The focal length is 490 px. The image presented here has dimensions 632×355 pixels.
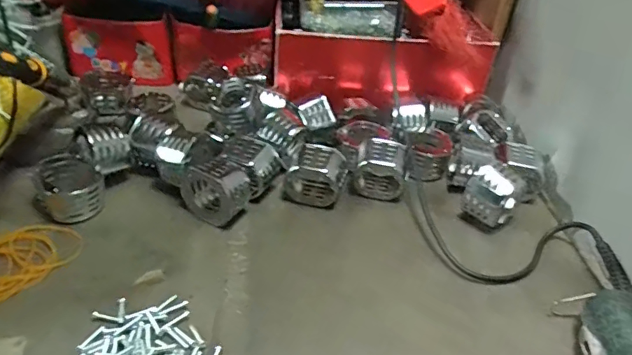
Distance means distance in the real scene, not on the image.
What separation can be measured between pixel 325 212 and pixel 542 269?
0.206m

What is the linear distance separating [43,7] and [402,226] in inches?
21.84

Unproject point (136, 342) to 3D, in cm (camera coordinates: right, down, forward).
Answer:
(-12.3, 11.3, 33.6)

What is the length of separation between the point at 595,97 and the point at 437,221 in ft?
0.638

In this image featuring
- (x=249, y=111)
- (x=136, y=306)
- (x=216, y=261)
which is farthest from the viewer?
(x=249, y=111)

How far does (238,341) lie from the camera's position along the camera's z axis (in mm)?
356

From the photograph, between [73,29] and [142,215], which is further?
[73,29]

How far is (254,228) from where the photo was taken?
45.6cm

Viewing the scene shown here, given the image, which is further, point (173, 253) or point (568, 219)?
point (568, 219)

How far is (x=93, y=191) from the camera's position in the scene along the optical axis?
43.6 cm

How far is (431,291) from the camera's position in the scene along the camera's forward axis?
0.410 meters

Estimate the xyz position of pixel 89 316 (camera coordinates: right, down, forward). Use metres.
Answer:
(-0.161, 0.100, 0.350)

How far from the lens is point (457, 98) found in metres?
0.630

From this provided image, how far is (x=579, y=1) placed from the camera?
0.498 metres

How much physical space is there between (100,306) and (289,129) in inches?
9.84

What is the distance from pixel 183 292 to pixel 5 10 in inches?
15.91

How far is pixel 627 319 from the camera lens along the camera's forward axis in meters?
0.353

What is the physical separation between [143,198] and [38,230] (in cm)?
9.1

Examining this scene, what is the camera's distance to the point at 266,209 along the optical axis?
479mm

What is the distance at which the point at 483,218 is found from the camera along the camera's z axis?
47.1 centimetres

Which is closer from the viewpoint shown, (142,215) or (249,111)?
(142,215)

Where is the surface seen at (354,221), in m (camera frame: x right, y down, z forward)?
(0.038, 0.043, 0.482)

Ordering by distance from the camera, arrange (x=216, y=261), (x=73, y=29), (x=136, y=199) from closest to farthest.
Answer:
(x=216, y=261) < (x=136, y=199) < (x=73, y=29)
